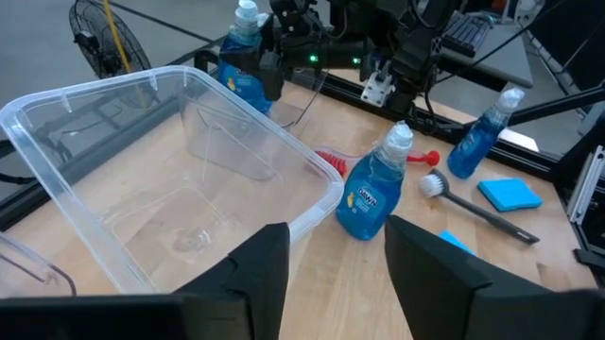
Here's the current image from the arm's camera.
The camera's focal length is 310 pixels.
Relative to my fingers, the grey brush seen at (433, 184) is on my right.
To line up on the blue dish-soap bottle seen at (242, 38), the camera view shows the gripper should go up.
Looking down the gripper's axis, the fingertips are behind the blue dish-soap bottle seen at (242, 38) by thirty-seven centimetres.
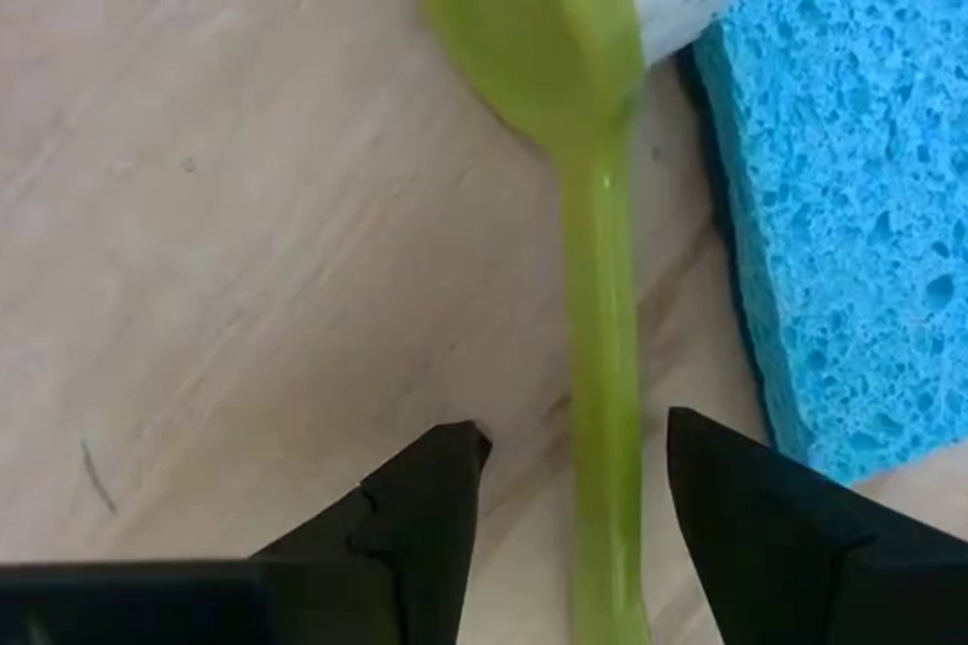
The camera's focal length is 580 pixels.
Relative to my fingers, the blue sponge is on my right.
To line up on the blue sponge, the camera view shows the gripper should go up.
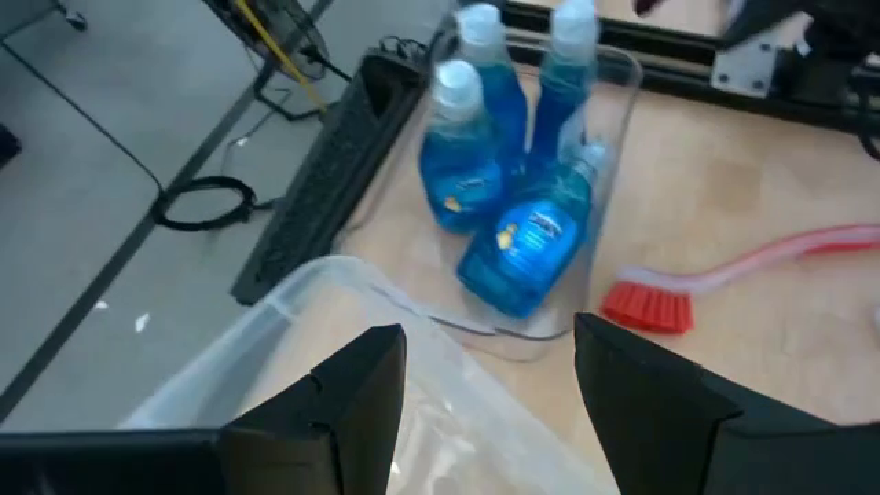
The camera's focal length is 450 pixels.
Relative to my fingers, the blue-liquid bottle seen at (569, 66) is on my right.
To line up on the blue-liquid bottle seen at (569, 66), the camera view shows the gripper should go up.
